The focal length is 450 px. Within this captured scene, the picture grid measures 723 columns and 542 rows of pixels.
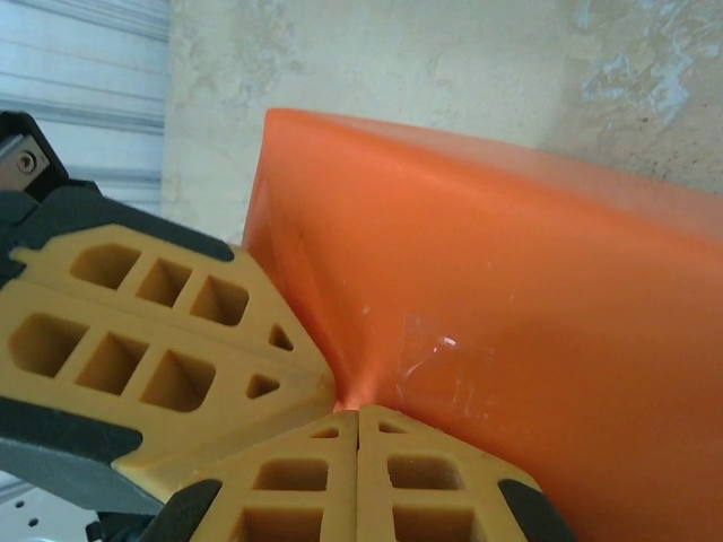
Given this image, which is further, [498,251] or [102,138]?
[102,138]

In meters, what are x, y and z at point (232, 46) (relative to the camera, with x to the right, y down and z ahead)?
(-0.121, -0.212, 0.423)

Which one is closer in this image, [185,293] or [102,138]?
[185,293]

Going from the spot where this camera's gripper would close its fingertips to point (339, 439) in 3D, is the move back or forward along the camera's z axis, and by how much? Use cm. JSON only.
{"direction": "back", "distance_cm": 1.7}

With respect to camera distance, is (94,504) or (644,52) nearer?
(94,504)

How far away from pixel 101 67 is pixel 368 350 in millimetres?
595

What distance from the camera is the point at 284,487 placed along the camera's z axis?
7.3cm

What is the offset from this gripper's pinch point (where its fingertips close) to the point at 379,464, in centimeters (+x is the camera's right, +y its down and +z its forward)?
(0.2, -0.4, -2.6)

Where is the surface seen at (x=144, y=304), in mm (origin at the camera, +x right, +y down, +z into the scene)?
(-42, 7, 87)

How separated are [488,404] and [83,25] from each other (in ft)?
2.039

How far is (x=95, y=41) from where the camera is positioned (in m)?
0.515

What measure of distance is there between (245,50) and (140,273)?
0.378 metres

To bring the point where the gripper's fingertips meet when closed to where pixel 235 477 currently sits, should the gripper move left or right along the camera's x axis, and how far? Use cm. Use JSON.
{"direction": "left", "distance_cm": 1.9}

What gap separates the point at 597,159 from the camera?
19.9cm

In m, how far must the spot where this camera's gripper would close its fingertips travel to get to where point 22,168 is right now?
0.106

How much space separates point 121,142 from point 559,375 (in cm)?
63.2

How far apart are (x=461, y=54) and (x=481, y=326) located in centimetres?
21.7

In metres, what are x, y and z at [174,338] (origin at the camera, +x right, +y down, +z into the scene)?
(-0.035, 0.013, 0.085)

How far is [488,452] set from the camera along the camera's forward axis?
7.2cm

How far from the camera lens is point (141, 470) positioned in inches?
2.80

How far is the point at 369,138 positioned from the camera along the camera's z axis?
0.088 metres

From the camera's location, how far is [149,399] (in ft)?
0.259

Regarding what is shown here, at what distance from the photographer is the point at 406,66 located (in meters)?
0.272

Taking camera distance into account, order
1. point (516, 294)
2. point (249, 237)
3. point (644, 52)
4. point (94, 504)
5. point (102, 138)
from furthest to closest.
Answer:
point (102, 138) > point (644, 52) > point (249, 237) > point (94, 504) > point (516, 294)

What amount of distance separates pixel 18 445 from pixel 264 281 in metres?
0.051

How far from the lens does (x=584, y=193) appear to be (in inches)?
2.78

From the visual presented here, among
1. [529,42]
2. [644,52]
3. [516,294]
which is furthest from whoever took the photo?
[529,42]
